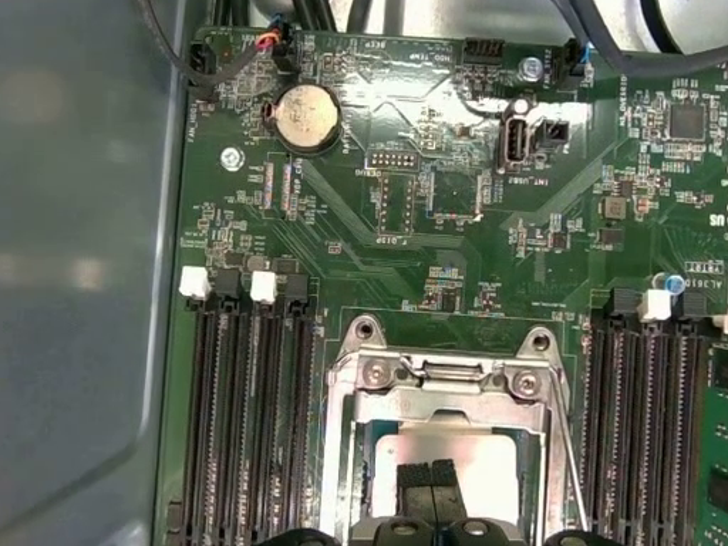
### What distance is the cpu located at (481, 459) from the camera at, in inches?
about 6.7 inches

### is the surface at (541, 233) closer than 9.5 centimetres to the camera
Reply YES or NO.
NO

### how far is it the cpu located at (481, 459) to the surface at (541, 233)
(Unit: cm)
about 7.2 centimetres

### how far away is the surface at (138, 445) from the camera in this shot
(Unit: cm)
about 17.3 centimetres

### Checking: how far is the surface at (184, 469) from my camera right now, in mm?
about 180 millimetres

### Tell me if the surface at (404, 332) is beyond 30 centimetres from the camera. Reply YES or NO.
NO

